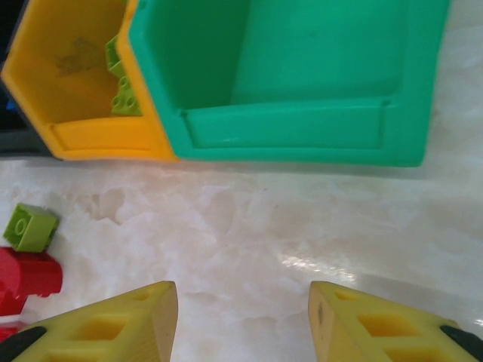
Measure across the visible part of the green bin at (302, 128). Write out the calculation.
Physical span: about 12.1 cm
Opposite edges: (146, 82), (433, 82)
Span in pixels = 433 - 146 = 287 px
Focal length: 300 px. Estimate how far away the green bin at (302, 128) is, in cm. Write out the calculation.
Distance from the camera = focal length * physical span / span in pixels = 300 * 12.1 / 287 = 12.6 cm
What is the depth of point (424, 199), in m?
0.133
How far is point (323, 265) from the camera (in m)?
0.146
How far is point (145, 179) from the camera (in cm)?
22.0
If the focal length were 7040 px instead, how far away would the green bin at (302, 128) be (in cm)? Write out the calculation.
Distance from the camera = focal length * physical span / span in pixels = 7040 * 12.1 / 287 = 296.8 cm
